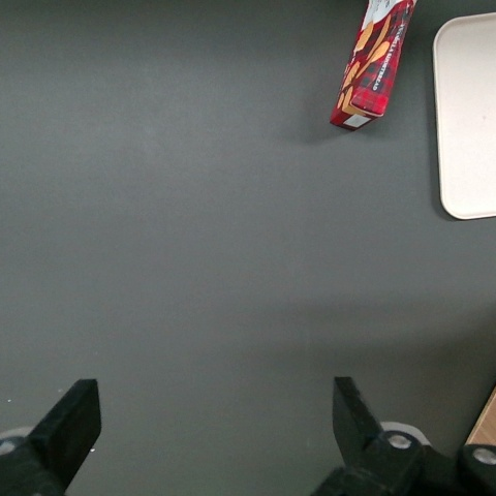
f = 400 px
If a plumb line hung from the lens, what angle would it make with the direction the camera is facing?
6°
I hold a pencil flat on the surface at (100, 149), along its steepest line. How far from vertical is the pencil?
90°
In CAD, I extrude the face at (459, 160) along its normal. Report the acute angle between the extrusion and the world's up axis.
1°
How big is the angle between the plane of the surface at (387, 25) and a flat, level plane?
83°
